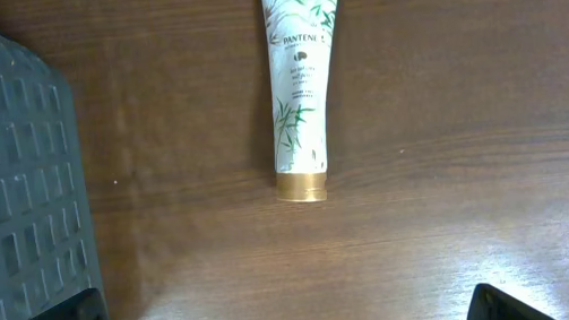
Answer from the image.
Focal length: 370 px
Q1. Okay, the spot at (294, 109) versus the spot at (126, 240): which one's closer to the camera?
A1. the spot at (294, 109)

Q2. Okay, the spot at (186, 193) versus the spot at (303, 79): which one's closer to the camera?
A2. the spot at (303, 79)

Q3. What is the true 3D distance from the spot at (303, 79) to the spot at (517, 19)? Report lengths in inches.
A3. 8.9 inches

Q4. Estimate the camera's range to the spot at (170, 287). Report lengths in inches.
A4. 15.5 inches

